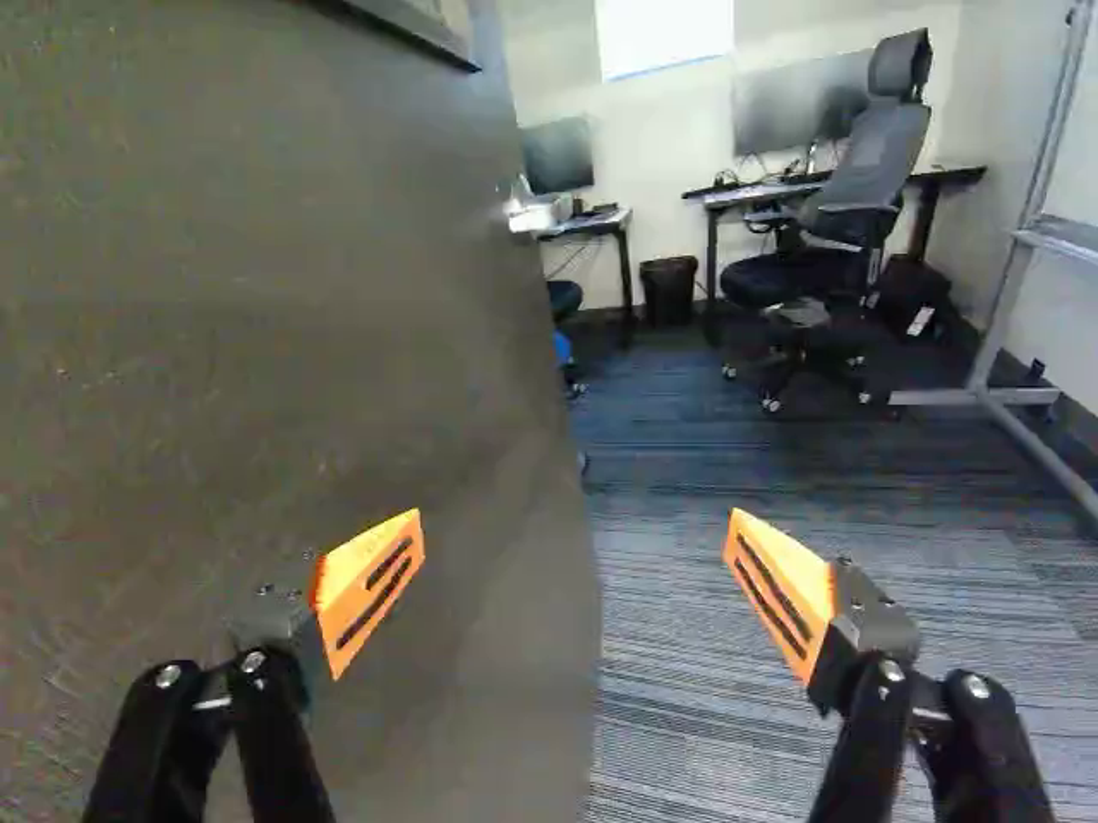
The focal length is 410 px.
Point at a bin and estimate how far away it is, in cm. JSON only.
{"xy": [668, 287], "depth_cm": 265.5}
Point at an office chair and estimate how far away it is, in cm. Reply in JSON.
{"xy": [841, 189], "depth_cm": 156.5}
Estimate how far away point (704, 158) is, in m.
2.417
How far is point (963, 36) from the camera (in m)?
1.838
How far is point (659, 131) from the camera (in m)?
2.395
